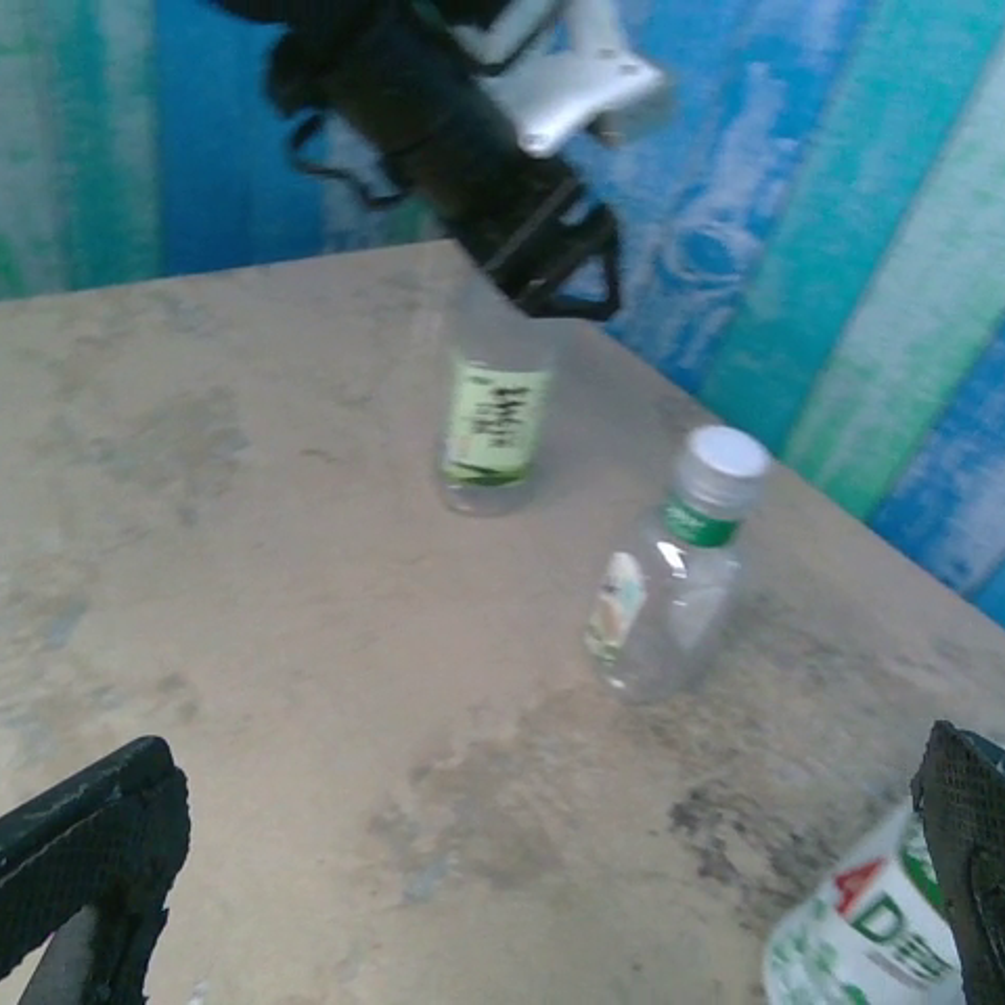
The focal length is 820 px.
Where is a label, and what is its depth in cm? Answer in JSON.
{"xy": [493, 403], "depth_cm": 48.2}
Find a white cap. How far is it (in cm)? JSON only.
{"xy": [721, 461], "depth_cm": 37.5}
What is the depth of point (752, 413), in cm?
71.8
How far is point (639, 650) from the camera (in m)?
0.437
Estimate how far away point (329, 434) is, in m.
0.582
